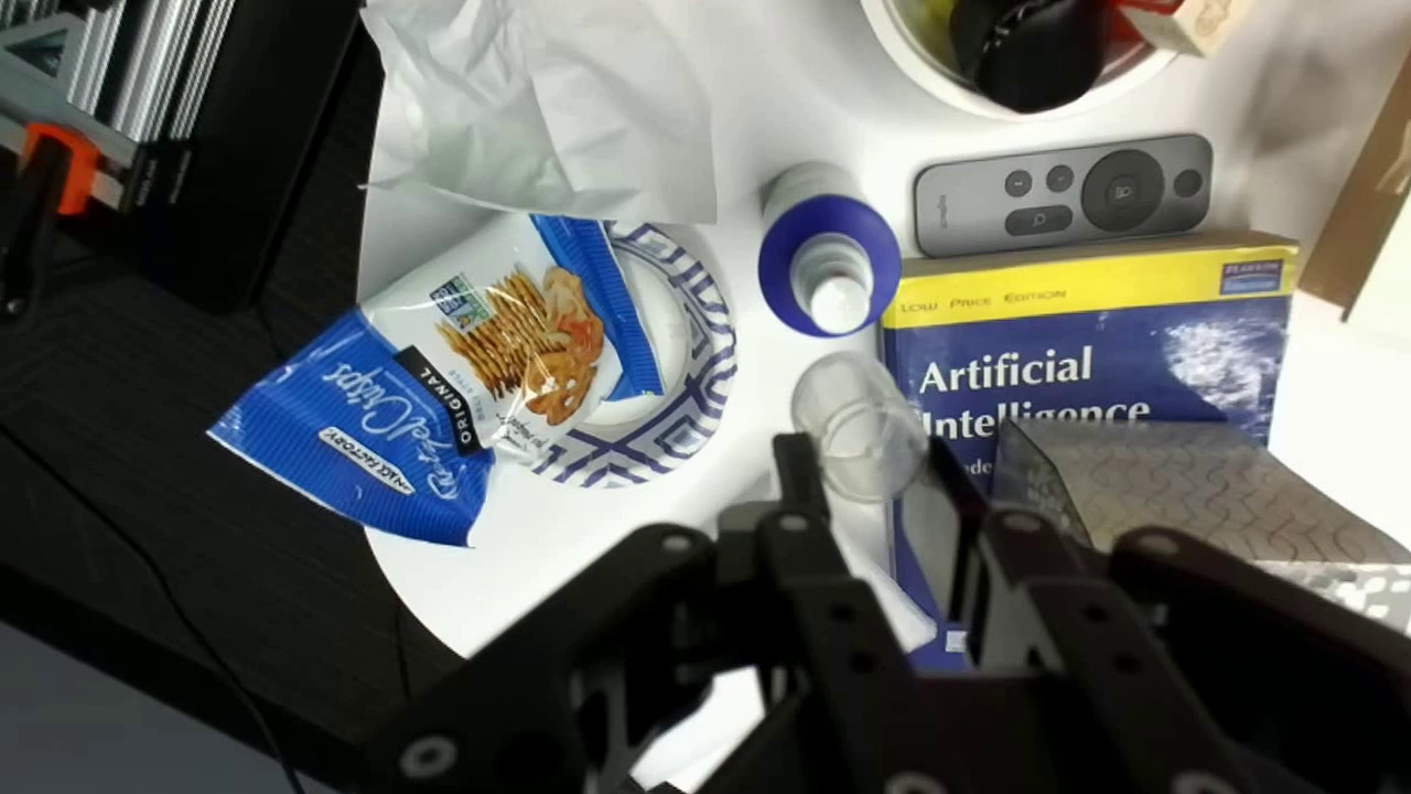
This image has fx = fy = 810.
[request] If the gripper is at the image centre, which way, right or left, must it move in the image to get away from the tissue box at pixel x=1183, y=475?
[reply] Left
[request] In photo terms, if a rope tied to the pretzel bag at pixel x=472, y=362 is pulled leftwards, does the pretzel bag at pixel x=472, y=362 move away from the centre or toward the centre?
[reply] Away from the centre
